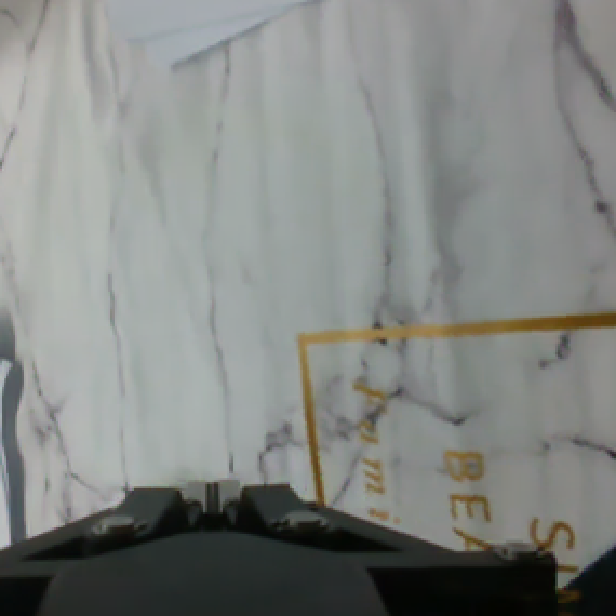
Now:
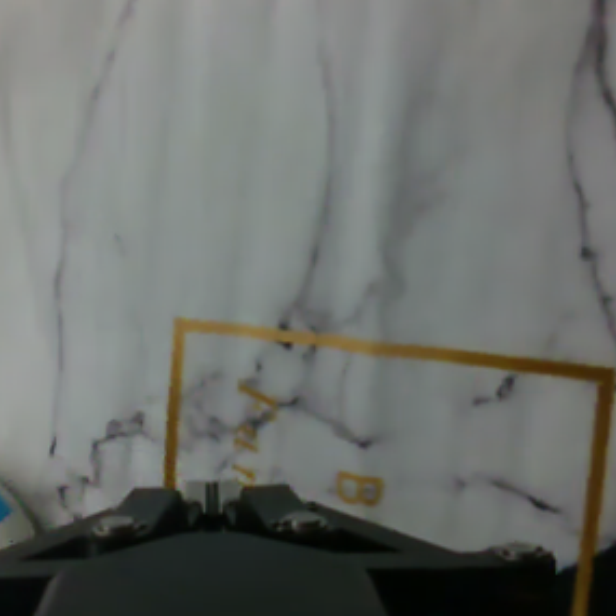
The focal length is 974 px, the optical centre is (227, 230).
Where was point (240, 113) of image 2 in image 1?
[313, 149]
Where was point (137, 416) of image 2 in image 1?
[285, 426]
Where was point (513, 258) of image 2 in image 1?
[541, 225]
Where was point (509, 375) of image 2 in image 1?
[562, 334]
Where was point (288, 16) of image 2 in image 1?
[332, 61]
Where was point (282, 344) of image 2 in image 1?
[379, 341]
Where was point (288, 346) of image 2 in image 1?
[384, 342]
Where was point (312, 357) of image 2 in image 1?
[404, 349]
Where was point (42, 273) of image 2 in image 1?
[200, 315]
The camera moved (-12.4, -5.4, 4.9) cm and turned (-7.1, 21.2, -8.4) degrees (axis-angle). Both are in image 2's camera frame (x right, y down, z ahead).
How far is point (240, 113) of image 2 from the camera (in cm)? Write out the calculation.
In image 1: (313, 149)
Lens distortion: small
Corrected for the turn = (313, 149) rotated by (7.1, -21.2, 8.4) degrees = (-35, 6)
Shift in x = -35 - 240 = -275 px
Pixels from centre = -35 - 227 = -262 px
Depth = (focal length * move right - pixels from centre * move ahead) / shift = (974 * (-12.4) - (-262) * 4.9) / (-275) = (-12077.6 - (-1283.8)) / (-275) = -10793.8 / (-275) = 39.3 cm
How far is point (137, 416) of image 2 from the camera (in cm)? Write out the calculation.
In image 1: (285, 426)
Lens distortion: small
Corrected for the turn = (285, 426) rotated by (7.1, -21.2, 8.4) degrees = (-105, 288)
Shift in x = -105 - 137 = -242 px
Pixels from centre = -105 - 227 = -332 px
Depth = (focal length * move right - pixels from centre * move ahead) / shift = (974 * (-12.4) - (-332) * 4.9) / (-242) = (-12077.6 - (-1626.8)) / (-242) = -10450.8 / (-242) = 43.2 cm
